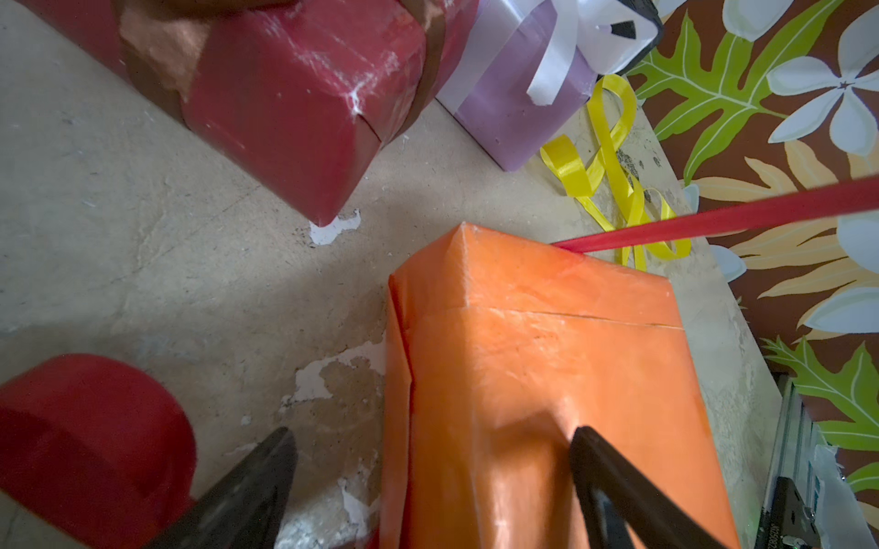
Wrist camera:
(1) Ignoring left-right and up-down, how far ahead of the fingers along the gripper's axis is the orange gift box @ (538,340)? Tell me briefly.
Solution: 0.022 metres along the approach axis.
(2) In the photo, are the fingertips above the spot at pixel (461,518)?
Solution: Yes.
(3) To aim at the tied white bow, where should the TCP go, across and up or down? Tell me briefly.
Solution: Roughly 0.091 metres right and 0.134 metres up.
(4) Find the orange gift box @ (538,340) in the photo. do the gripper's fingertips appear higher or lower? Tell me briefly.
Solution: The gripper's fingertips are lower in the photo.
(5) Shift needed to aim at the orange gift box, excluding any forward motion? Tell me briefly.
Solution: The offset is 0.034 metres right and 0.021 metres up.
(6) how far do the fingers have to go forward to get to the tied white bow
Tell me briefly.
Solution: Looks like 0.175 metres.
